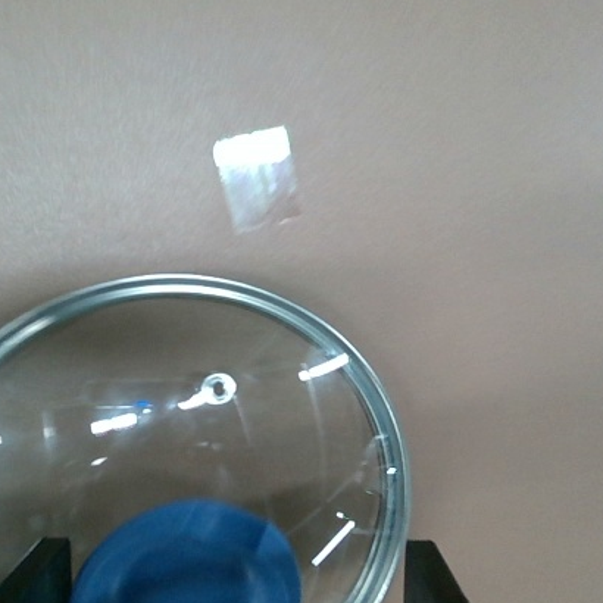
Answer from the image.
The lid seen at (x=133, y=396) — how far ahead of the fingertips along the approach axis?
2.6 cm

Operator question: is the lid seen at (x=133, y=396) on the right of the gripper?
no

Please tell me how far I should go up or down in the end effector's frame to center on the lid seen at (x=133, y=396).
up by 4.0 cm

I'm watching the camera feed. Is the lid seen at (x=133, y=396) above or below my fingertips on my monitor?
above

